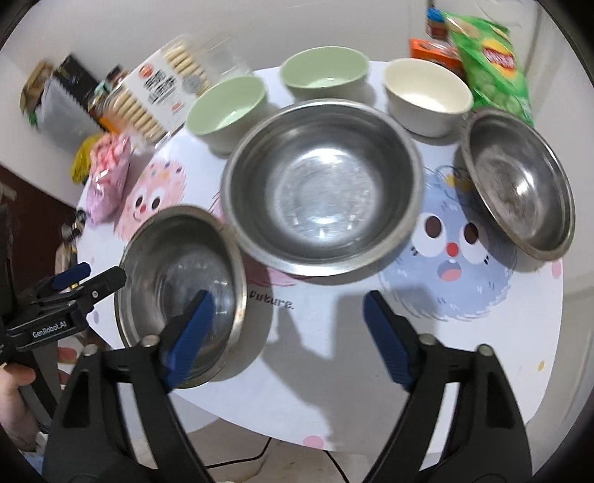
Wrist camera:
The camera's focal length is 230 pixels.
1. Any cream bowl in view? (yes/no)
yes
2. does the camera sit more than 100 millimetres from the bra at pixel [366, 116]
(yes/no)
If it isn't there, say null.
null
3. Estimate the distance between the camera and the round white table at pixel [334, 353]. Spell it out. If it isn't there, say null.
one hundred eighty-three millimetres
